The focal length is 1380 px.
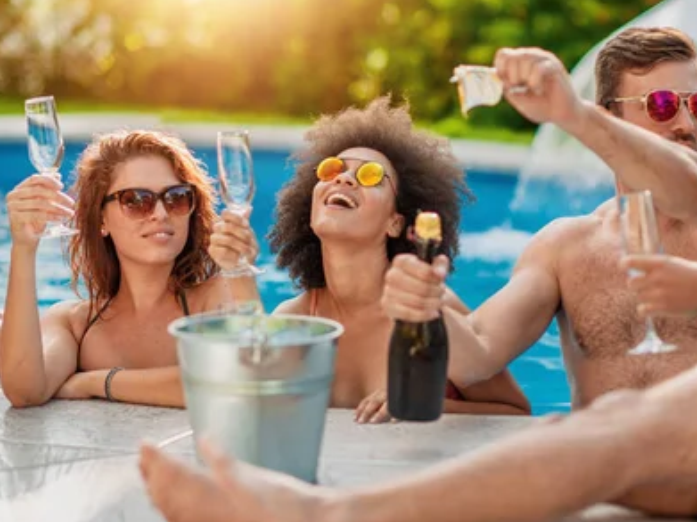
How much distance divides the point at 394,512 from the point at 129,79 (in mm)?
15269

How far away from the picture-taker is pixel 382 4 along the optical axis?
16.1 meters

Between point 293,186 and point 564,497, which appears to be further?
point 293,186

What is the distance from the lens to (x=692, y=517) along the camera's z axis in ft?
10.0

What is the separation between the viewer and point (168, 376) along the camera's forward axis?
13.1 feet

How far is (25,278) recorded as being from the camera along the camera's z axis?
153 inches

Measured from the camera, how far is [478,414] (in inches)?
161

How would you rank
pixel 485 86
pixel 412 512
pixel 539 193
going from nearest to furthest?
pixel 412 512, pixel 485 86, pixel 539 193

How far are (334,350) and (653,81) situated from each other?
1.51m

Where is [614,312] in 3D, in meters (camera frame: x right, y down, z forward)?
(0.77, 0.15, 3.96)

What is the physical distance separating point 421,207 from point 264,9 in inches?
494

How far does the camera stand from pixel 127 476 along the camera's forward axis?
10.9 ft

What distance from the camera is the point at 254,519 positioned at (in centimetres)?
275

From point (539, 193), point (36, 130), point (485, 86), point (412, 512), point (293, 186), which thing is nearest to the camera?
point (412, 512)

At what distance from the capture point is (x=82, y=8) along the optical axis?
1738cm

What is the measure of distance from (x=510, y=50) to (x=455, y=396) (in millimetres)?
1303

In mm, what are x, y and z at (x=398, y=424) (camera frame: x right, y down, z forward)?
(136, 447, 3759)

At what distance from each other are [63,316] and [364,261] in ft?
3.21

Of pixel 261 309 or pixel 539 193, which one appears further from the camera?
pixel 539 193

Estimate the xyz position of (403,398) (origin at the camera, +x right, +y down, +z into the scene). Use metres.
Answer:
(0.13, 0.33, 3.32)

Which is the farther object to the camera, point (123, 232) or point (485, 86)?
point (123, 232)

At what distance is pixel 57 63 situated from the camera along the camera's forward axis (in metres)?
17.6

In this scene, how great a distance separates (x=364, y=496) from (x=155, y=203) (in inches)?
68.2
